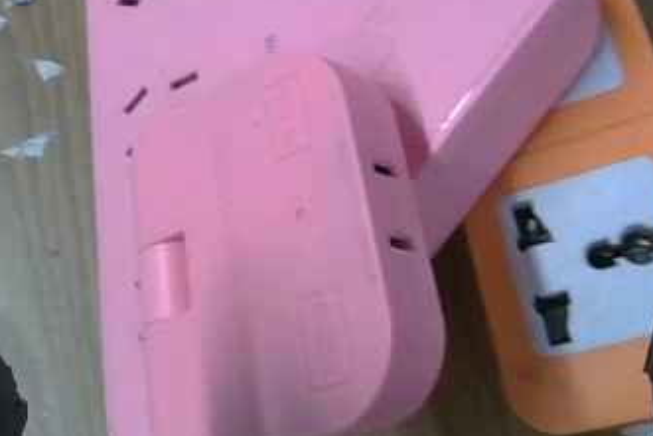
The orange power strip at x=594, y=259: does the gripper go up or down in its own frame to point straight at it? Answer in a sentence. To aim directly at the orange power strip at x=594, y=259, the end effector must shift, in its own frame, down.
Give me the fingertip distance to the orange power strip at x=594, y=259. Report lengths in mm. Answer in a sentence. Right now, the orange power strip at x=594, y=259 is 77 mm from the gripper tips.
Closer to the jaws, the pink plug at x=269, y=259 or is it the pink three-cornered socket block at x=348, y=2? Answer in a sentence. Weighing the pink plug at x=269, y=259 against the pink three-cornered socket block at x=348, y=2, the one closer to the hand is the pink plug.
